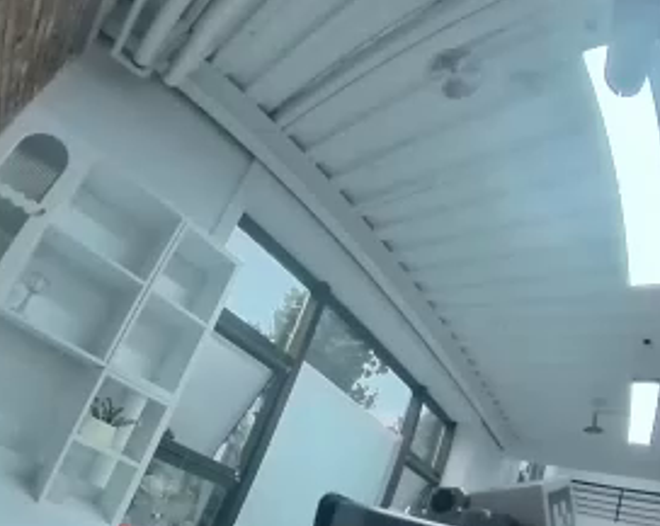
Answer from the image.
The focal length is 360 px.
Would you say point (x=61, y=386) or point (x=340, y=153) is farther from the camera?

That's point (x=340, y=153).

How far off is point (x=387, y=389) from whoever took this picture?

Estimated at 3.30 meters.

Going by depth from the camera, is point (x=122, y=425) the nearer one relative to point (x=374, y=498)? (Y/N)

Y

Work out how far point (x=515, y=185) is from the camera's viewpoint.

The camera is 2.15 meters from point (x=515, y=185).

How far do you reckon point (x=374, y=498) is from point (x=122, y=425)?

It's about 2.69 meters.

From where this photo was taken, how far away is point (x=74, y=95)?

I'd estimate 1.44 meters.

How far do you reckon point (x=387, y=389) is from point (x=515, y=185)?

The distance is about 2.00 meters.

